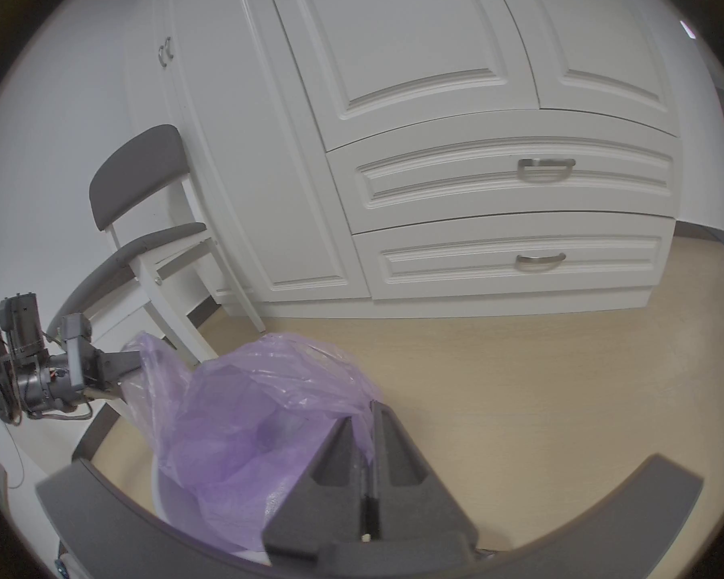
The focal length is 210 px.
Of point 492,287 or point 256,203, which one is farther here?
point 256,203

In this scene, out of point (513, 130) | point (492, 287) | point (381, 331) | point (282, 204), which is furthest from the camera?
point (381, 331)

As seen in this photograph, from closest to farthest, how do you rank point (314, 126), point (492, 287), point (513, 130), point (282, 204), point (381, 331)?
point (513, 130)
point (314, 126)
point (492, 287)
point (282, 204)
point (381, 331)

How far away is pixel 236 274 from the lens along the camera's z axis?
2.275 feet

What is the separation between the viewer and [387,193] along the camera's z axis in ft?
1.273

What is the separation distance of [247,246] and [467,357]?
675mm

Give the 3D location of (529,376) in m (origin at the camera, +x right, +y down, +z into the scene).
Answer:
(0.325, 0.166, 0.316)

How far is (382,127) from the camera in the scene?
12.53 inches

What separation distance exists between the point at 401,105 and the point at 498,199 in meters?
0.237

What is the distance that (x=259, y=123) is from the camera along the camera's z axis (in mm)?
364

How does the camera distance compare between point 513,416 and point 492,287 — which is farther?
point 492,287

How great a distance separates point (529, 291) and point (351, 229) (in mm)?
430

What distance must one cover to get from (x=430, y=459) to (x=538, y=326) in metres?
0.388

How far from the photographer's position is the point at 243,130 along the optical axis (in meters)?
0.380

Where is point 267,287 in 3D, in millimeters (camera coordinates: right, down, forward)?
(-321, -7, 675)

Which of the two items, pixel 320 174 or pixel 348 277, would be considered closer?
pixel 320 174

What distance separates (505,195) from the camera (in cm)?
31.2

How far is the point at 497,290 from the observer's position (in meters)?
0.422

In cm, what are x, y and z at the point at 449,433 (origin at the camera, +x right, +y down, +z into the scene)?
(14.8, 24.2, 29.0)

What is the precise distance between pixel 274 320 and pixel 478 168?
79.1 centimetres

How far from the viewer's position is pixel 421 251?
0.437 meters

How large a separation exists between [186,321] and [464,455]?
513 millimetres

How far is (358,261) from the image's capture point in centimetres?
50.4
